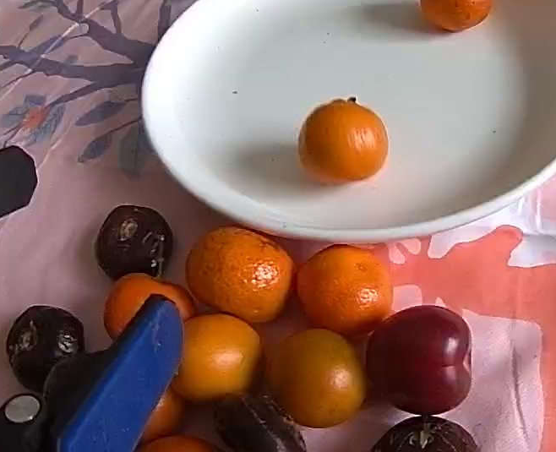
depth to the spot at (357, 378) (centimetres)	17.5
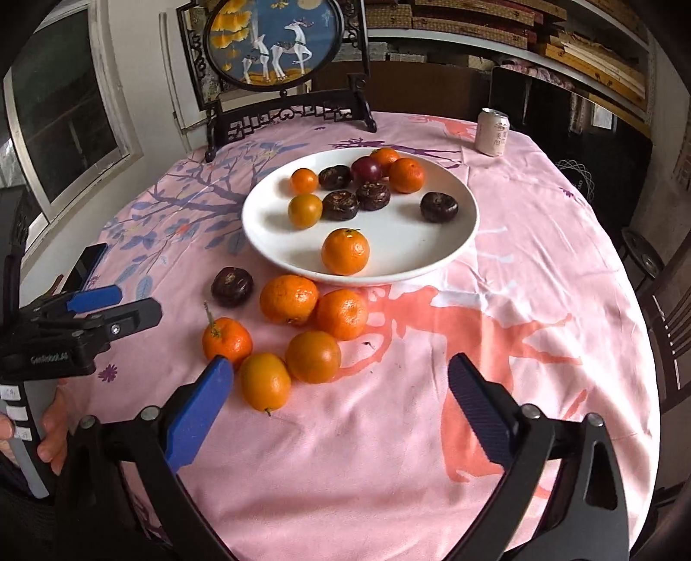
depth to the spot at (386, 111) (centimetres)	103.0
